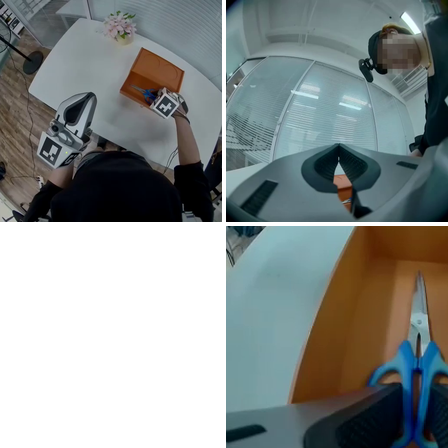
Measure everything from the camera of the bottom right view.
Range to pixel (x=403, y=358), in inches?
4.3in.
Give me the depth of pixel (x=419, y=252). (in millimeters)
137mm.
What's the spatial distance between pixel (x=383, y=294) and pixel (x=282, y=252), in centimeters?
16.4cm.
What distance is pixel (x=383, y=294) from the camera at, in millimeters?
146mm.
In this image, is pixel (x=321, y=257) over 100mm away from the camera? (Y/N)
Y.
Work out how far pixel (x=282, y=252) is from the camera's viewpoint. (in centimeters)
22.2cm.
